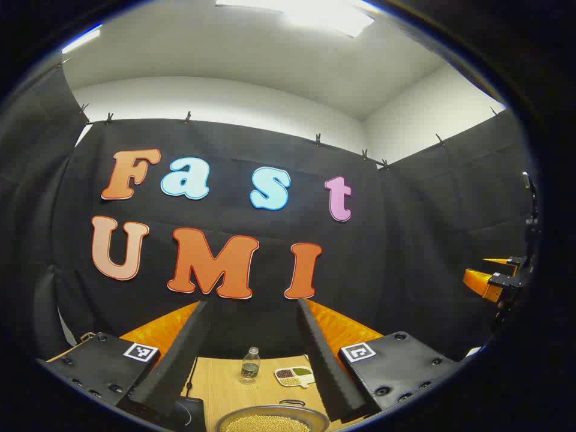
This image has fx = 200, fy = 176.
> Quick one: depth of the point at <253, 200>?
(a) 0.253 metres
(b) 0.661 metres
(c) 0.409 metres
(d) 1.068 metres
(b) 0.661 metres
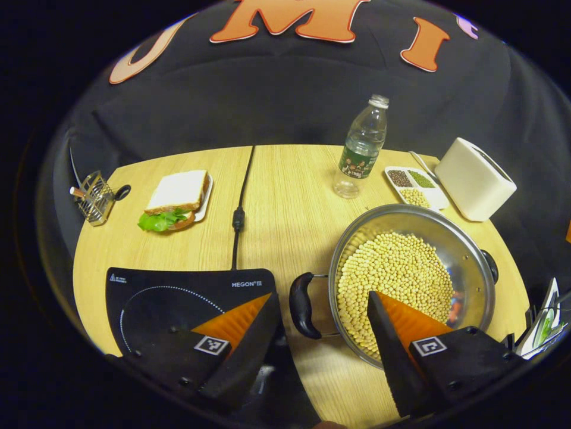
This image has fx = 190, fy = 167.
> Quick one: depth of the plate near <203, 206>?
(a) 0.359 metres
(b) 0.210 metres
(b) 0.210 metres
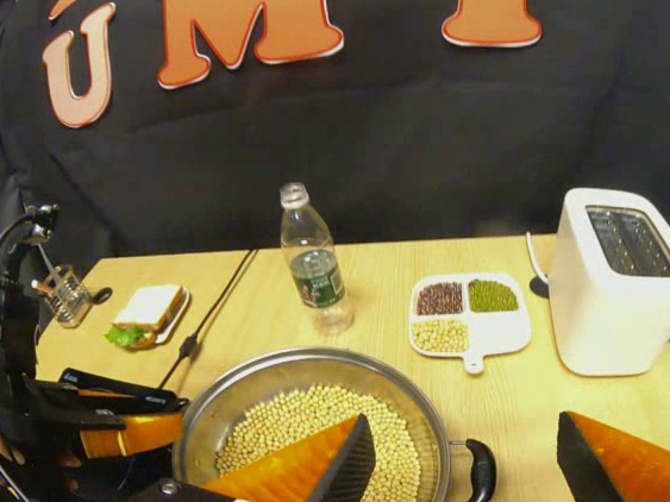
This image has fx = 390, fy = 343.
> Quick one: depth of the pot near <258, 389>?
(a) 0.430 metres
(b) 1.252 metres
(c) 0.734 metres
(a) 0.430 metres
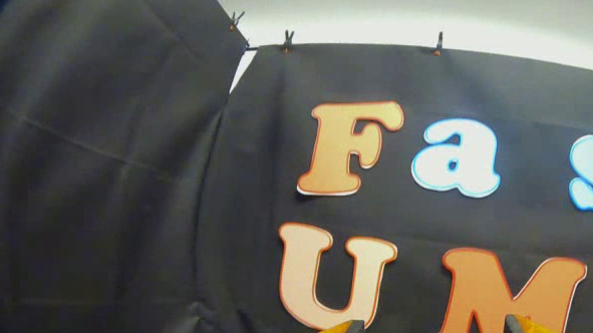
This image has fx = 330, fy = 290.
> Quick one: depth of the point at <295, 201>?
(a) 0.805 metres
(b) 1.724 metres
(a) 0.805 metres
